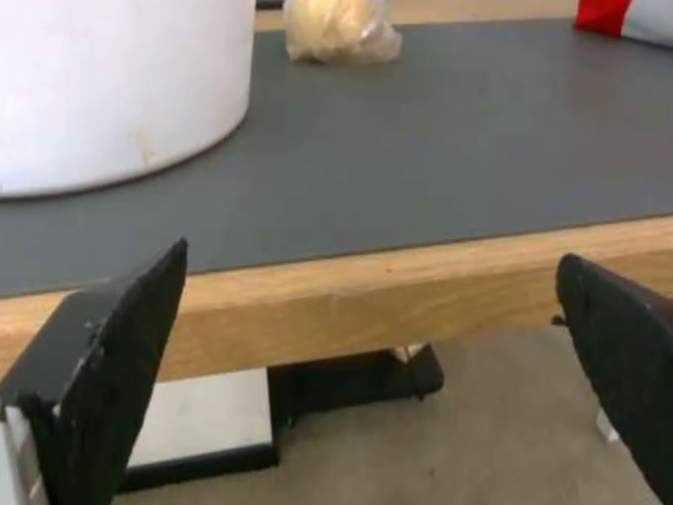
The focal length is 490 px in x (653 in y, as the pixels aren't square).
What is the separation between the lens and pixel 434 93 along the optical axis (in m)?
0.356

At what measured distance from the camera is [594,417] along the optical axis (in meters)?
1.240

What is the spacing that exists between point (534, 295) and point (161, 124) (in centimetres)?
18.7

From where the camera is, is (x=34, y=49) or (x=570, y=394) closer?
(x=34, y=49)

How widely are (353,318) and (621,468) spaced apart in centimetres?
120.5

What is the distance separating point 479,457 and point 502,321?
3.408 ft

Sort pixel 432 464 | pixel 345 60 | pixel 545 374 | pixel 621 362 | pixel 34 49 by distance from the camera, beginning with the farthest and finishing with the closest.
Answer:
pixel 545 374 > pixel 432 464 > pixel 345 60 > pixel 34 49 > pixel 621 362

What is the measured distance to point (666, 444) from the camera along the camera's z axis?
0.089 m

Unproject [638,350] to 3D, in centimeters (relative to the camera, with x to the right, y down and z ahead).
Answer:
(6.1, 1.5, 9.7)

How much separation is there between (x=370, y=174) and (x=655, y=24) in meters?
0.356

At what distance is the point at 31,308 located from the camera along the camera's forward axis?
0.177 metres

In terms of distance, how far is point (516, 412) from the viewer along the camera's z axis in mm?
1249

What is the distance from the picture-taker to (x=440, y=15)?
60.2cm

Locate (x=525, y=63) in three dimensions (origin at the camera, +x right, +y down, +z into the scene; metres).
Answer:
(0.163, -0.122, 0.422)

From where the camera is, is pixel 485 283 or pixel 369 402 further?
pixel 369 402

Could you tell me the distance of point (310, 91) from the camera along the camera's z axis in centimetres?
36.1

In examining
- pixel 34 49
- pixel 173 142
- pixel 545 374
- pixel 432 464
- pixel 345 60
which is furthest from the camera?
pixel 545 374

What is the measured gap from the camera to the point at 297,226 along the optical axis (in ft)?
0.706

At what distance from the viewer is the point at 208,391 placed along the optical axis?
103.6cm

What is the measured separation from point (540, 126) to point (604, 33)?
265mm

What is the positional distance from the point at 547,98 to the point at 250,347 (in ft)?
0.868

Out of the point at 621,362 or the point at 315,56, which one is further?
the point at 315,56

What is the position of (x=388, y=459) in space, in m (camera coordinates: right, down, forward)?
(0.125, 0.369, 1.140)
